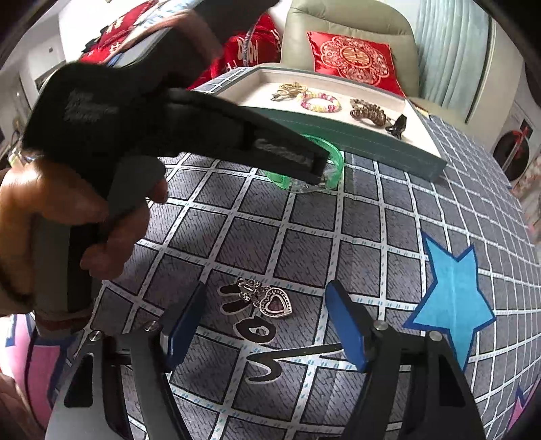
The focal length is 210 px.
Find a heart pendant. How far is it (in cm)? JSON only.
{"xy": [275, 304], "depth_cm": 11.6}
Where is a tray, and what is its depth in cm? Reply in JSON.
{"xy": [416, 155], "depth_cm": 16.4}
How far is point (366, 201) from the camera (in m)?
0.161
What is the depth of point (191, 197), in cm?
16.5
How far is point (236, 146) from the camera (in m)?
0.069
